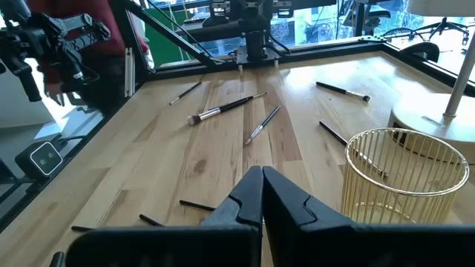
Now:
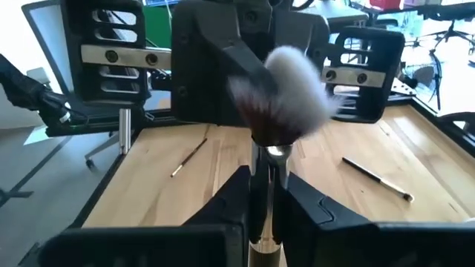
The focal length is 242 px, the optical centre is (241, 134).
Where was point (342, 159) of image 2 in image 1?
[316, 82]
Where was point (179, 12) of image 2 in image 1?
moved
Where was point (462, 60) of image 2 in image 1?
[456, 49]
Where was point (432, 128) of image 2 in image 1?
[397, 62]
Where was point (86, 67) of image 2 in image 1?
moved
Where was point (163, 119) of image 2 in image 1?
[164, 72]
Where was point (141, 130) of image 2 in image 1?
[144, 83]
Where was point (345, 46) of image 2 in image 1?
out of view
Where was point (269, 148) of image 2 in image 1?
moved
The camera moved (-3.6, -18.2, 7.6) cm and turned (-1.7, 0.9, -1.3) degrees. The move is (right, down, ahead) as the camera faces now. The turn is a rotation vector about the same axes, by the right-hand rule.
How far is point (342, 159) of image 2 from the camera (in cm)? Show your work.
In image 1: (316, 82)
Lens distortion: small
With the camera's turn undone = (316, 82) rotated by (1.7, -0.9, 1.3) degrees = (314, 76)
Shift in y = 76 − 159 = -83 px
Pixels from centre = 76 − 134 = -58 px
Depth = (focal length × move down − pixels from centre × move ahead) ÷ shift = (242 × (-18.2) − (-58) × 7.6) ÷ (-83) = (-4404.4 − (-440.8)) ÷ (-83) = -3963.6 ÷ (-83) = 47.8 cm
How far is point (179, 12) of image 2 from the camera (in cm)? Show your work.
In image 1: it moved, so can't triangulate
Depth by eye ≈ 10.7 cm
